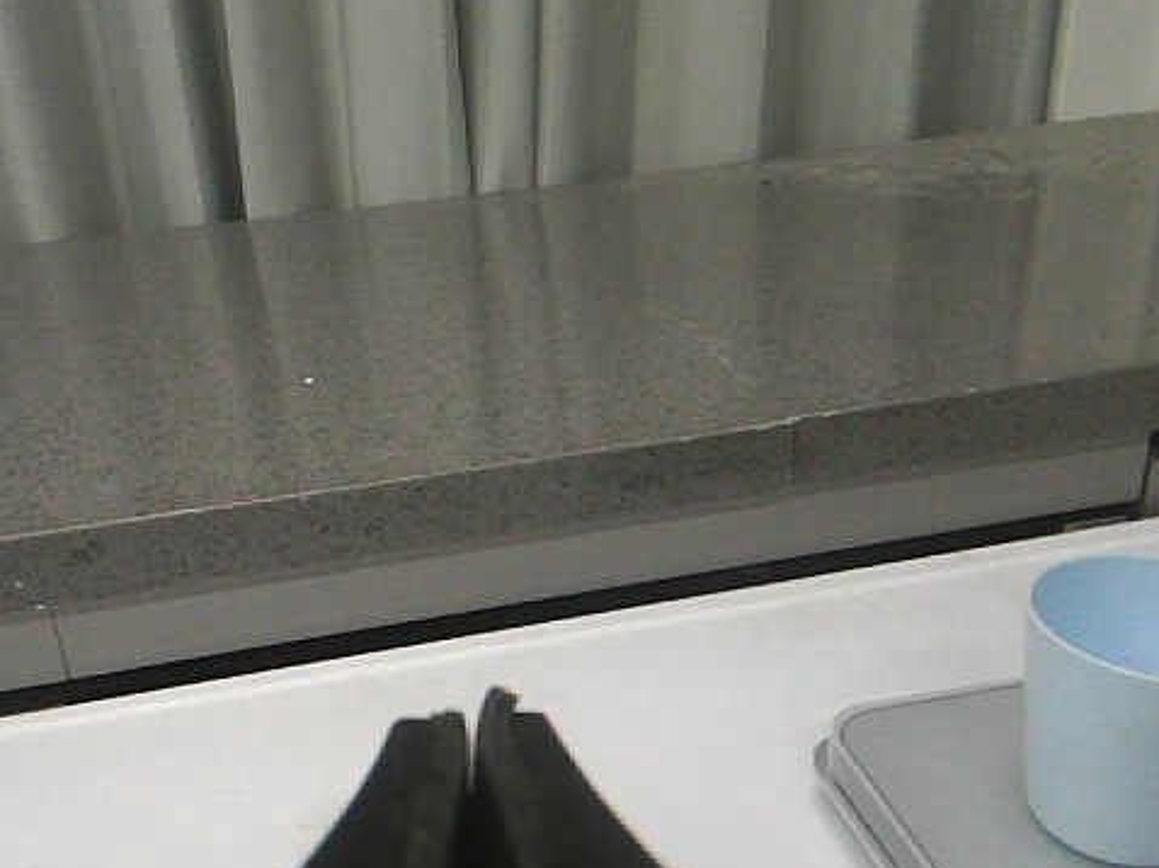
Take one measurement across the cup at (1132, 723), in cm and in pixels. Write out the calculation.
Actual span ≈ 10.1 cm
Edges: (1132, 556), (1132, 864)
Span in the image = 864 - 556 = 308 px
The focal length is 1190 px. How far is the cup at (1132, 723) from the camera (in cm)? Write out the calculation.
Distance from the camera = focal length · actual span / span in the image = 1190 · 10.1 / 308 = 39.0 cm
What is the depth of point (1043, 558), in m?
0.64
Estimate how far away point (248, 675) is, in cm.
59.1
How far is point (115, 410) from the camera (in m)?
0.68
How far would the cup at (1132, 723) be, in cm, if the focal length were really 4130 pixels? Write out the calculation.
Distance from the camera = focal length · actual span / span in the image = 4130 · 10.1 / 308 = 135.4 cm
